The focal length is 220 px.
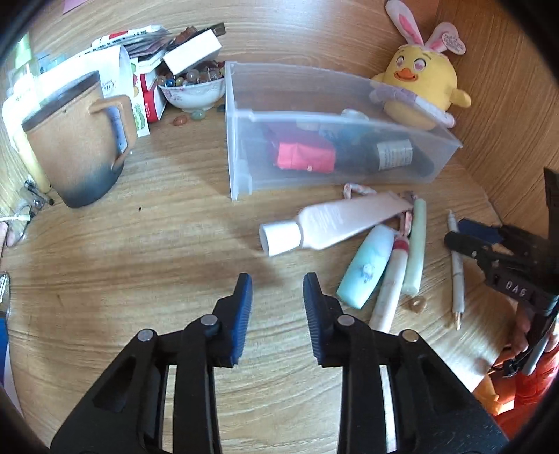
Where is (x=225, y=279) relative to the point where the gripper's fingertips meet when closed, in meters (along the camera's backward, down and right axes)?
(-0.005, 0.001, -0.035)

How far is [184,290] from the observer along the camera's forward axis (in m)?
0.127

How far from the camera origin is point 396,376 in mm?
52

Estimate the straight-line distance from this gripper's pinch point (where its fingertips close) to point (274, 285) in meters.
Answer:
0.009

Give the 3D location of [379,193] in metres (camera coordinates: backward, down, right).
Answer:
(-0.189, -0.032, 0.096)

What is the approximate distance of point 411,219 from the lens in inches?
6.64

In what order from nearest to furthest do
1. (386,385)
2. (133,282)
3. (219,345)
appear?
(219,345)
(386,385)
(133,282)

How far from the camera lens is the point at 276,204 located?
17.8cm

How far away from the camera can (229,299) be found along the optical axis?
90mm

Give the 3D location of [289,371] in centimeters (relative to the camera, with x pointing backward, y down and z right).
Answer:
(-10.6, 8.6, 0.6)

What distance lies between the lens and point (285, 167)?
165 mm

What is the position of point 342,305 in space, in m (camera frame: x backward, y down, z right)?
(-0.133, 0.054, 0.043)

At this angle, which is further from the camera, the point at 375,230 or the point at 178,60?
the point at 178,60

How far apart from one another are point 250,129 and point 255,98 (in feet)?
0.542

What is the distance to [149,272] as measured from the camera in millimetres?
129

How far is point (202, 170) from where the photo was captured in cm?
19.3

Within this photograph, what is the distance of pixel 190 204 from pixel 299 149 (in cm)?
9.8

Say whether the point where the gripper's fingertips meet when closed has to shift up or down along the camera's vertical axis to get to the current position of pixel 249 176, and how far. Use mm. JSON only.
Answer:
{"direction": "up", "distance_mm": 73}

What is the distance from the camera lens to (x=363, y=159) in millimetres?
174

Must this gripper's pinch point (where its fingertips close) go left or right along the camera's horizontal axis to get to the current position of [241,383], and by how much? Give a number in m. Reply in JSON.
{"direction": "left", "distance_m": 0.022}

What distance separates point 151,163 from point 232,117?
135 mm

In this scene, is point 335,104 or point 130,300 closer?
point 130,300

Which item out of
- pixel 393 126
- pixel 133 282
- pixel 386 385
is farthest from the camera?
pixel 393 126

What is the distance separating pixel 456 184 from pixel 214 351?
37.1cm

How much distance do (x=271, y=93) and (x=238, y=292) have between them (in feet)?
0.839

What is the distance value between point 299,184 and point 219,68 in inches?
8.40

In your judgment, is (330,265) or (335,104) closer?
(330,265)
